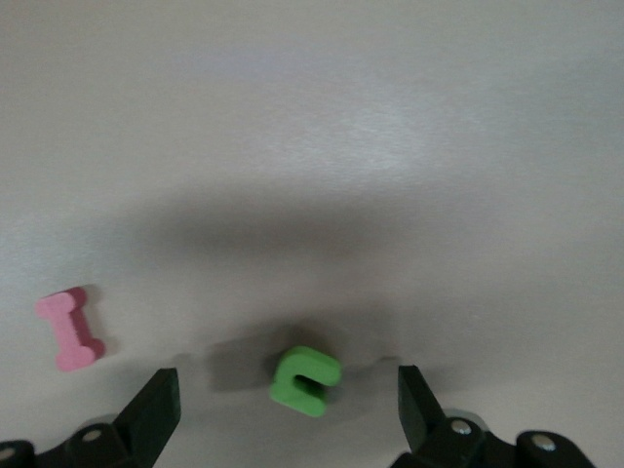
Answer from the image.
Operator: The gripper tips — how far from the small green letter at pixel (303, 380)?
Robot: About 0.013 m straight-line.
